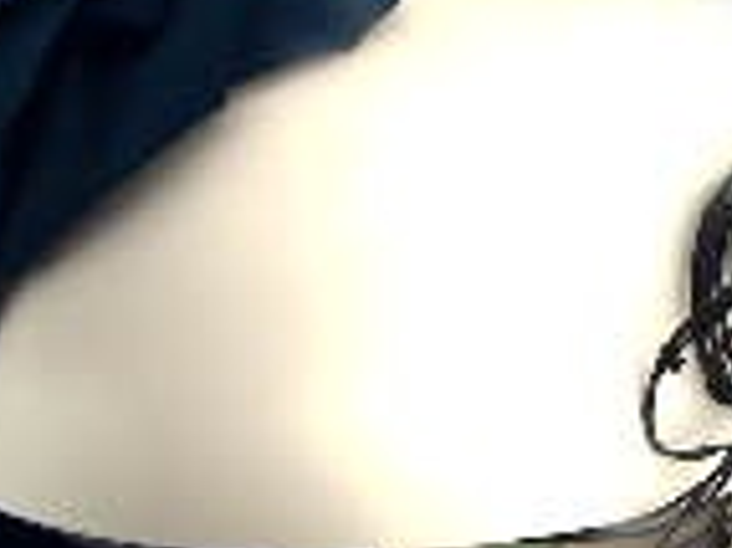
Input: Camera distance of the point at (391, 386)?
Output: Close to 13.5 centimeters.
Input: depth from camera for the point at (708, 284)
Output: 14.6 centimeters or so.
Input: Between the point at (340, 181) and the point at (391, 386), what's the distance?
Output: Around 7.4 centimeters, point to point.
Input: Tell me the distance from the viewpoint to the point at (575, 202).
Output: Approximately 15.1 centimeters.
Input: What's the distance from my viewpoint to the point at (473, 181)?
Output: Close to 14.6 centimeters.
